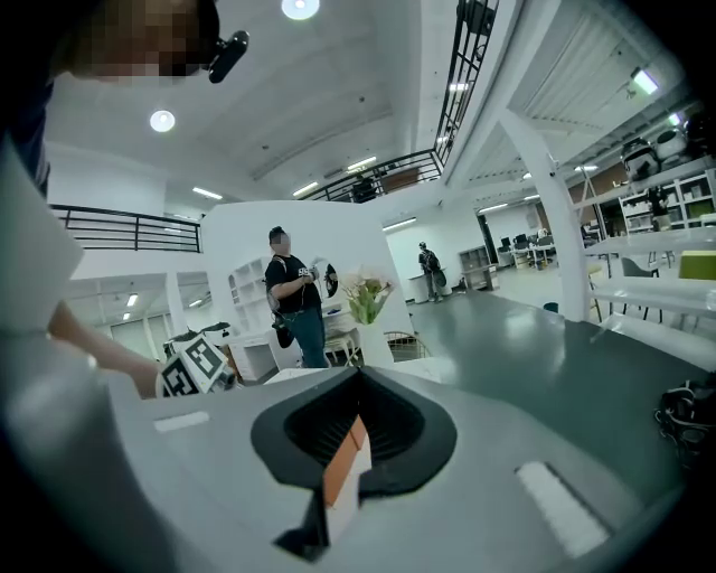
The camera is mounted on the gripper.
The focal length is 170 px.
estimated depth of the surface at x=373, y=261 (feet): 7.7
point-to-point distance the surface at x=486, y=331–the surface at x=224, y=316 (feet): 14.9
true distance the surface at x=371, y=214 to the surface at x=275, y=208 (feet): 5.4
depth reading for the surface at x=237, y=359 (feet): 7.4
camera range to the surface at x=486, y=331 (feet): 6.0
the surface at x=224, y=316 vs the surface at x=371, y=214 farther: surface at x=224, y=316
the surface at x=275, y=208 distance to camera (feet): 8.3
